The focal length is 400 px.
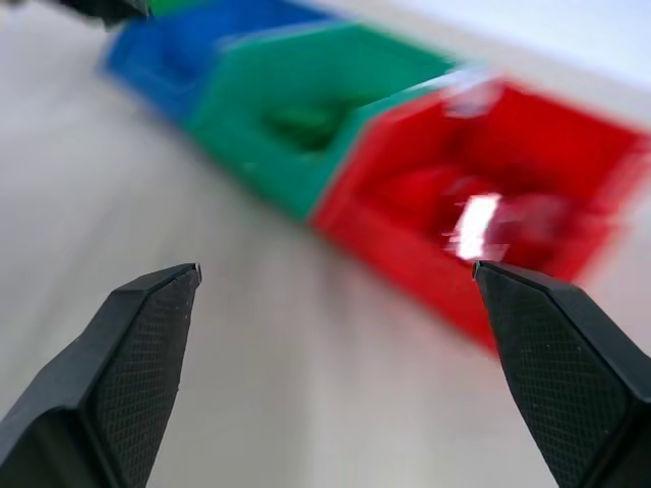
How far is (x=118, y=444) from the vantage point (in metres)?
0.061

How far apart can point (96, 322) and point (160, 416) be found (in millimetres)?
23

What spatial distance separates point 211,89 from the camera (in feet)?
0.834

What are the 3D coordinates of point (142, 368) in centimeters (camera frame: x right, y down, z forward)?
(-3.0, 2.2, 6.9)

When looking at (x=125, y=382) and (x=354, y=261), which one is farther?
(x=354, y=261)

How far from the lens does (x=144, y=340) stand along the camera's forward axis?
7.0 centimetres

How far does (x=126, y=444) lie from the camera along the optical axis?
0.206 ft

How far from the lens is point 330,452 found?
154 millimetres

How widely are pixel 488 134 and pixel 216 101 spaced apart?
18.8 cm

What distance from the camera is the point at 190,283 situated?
9.4 cm

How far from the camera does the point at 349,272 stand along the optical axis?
22.4 cm

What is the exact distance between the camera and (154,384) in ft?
0.239

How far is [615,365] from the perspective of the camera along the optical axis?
0.059m

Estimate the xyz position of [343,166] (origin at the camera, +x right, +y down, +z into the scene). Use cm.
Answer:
(1.2, -4.1, 21.3)

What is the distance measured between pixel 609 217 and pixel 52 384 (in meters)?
0.199

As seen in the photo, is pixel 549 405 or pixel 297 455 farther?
pixel 297 455

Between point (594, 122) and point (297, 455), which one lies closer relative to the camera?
point (297, 455)

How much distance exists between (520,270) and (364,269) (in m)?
0.137

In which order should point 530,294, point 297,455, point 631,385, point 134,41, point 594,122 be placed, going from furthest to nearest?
point 134,41
point 594,122
point 297,455
point 530,294
point 631,385

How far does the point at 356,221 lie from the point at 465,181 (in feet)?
0.237

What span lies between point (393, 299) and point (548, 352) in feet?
0.465

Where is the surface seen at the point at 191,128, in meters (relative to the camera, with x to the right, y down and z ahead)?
(-0.083, -0.075, 0.262)

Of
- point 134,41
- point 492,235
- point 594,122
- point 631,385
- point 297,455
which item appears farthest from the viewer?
point 134,41
